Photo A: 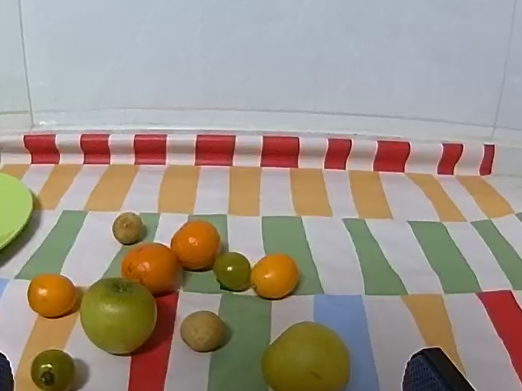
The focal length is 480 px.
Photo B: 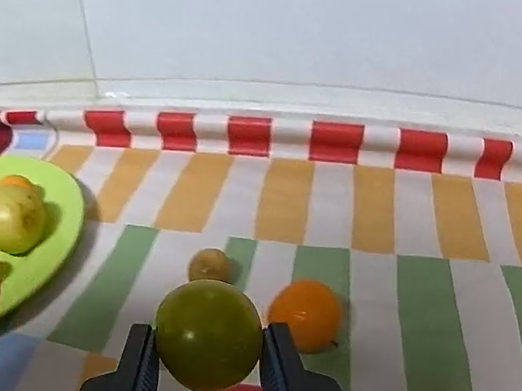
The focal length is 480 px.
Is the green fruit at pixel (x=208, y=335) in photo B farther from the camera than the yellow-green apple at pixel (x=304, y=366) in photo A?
No.
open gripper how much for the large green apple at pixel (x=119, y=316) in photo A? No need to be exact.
50 millimeters.
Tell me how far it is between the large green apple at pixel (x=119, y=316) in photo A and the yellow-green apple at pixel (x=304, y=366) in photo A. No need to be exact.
113 millimeters.
